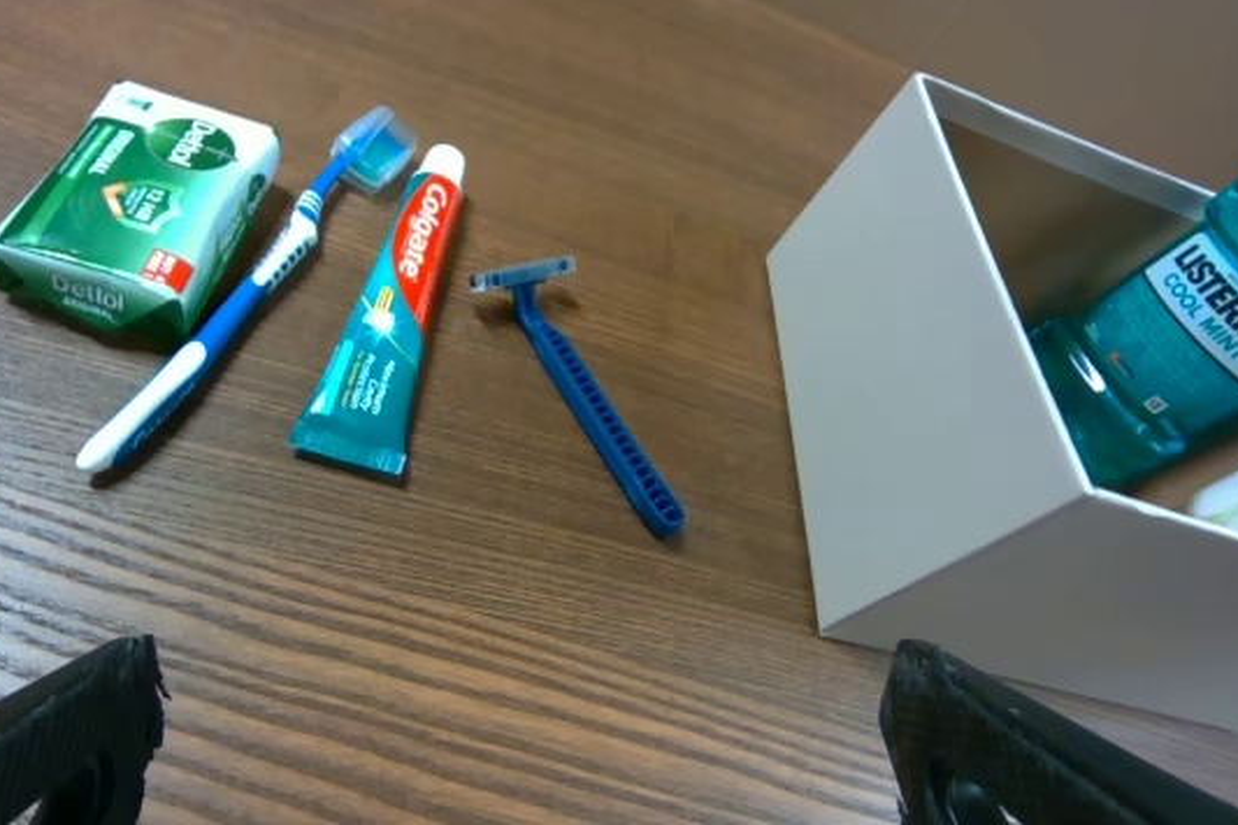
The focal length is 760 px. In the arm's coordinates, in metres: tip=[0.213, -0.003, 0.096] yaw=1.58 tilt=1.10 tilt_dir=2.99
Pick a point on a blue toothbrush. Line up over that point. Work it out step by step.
Blue toothbrush: pixel (368, 159)
Going straight down, the gripper lands at: (379, 802)
Error right in the image ≈ -0.033 m
Error up in the image ≈ 0.222 m
Image right, in the arm's axes = (cos(yaw), sin(yaw)) = (cos(1.58), sin(1.58)) = (-0.009, 1.000)
Image up, in the arm's axes = (-sin(yaw), cos(yaw)) = (-1.000, -0.009)
Move = error right × image right + error up × image up = -0.033 × (-0.009, 1.000) + 0.222 × (-1.000, -0.009) = (-0.222, -0.035) m
Target = tip + move = (0.213, -0.003) + (-0.222, -0.035) = (-0.009, -0.038) m
Length of the move = √((-0.222)² + (-0.035)²) = 0.225 m
Already lined up (within 0.02 m)? 0.225 ≥ 0.02, so no
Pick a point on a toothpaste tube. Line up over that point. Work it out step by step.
Toothpaste tube: pixel (351, 431)
Going straight down, the gripper lands at: (379, 802)
Error right in the image ≈ -0.021 m
Error up in the image ≈ 0.099 m
Image right, in the arm's axes = (cos(yaw), sin(yaw)) = (cos(1.58), sin(1.58)) = (-0.009, 1.000)
Image up, in the arm's axes = (-sin(yaw), cos(yaw)) = (-1.000, -0.009)
Move = error right × image right + error up × image up = -0.021 × (-0.009, 1.000) + 0.099 × (-1.000, -0.009) = (-0.099, -0.022) m
Target = tip + move = (0.213, -0.003) + (-0.099, -0.022) = (0.114, -0.025) m
Length of the move = √((-0.099)² + (-0.022)²) = 0.101 m
Already lined up (within 0.02 m)? 0.101 ≥ 0.02, so no
